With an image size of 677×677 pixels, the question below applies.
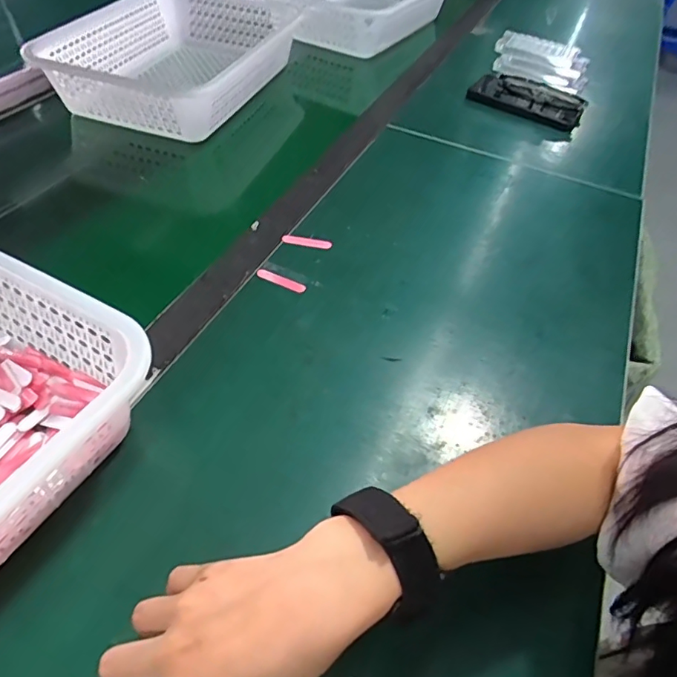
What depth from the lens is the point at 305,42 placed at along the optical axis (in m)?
0.854

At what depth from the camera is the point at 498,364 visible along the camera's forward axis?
0.434 metres

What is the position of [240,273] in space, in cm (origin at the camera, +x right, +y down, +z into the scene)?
(-9.6, -6.4, 49.5)

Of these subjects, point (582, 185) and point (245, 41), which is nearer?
point (582, 185)

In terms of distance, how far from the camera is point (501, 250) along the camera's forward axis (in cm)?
53.3

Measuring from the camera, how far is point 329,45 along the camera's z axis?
2.803 feet

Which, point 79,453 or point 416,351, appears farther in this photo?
point 416,351

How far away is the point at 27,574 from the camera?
305 mm

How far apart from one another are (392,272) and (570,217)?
22.6 centimetres

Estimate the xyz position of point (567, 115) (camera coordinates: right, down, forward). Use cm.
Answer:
(31.0, -30.2, 68.2)

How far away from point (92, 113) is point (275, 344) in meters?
0.467

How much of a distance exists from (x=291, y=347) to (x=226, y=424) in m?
0.093

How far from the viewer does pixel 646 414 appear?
26.3cm

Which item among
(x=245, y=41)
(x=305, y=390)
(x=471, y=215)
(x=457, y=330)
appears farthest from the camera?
(x=245, y=41)

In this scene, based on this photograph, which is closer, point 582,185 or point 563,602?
point 563,602

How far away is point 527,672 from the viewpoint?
0.939ft

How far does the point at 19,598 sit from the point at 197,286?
27.7 centimetres

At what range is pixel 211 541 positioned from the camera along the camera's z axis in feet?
1.096

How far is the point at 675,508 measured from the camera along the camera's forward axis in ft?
0.791

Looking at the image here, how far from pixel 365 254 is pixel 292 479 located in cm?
25.6

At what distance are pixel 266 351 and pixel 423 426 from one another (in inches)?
5.77

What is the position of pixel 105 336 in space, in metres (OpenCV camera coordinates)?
(-0.159, -0.001, 0.345)

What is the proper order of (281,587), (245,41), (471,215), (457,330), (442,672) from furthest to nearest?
(245,41), (471,215), (457,330), (442,672), (281,587)
